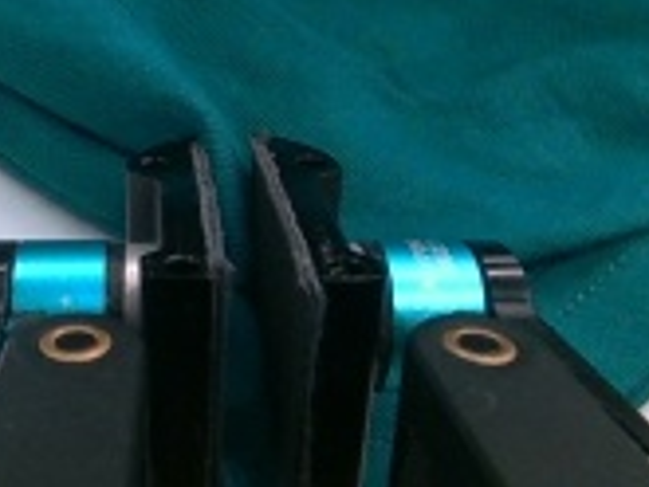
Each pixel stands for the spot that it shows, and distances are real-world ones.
Going straight from the spot at (470,410) to the spot at (186,229) covers 3.1 centimeters.
The z-distance from the camera to the spot at (186,229) is 8.2 centimeters.
From where the picture was taken, the spot at (529,355) is about 7.5 centimeters away.
From where the picture was taken, the spot at (470,410) is about 6.8 centimeters away.
In this image, the depth of the spot at (269,355) is roughly 9.0 centimeters.
The distance between the camera and the spot at (60,398) comes out to 6.3 centimeters.
Of the spot at (273,437) and the spot at (281,5), the more distant from the viewpoint is the spot at (281,5).
The segment joining the spot at (529,355) and the spot at (273,437) has a length of 2.7 centimeters.
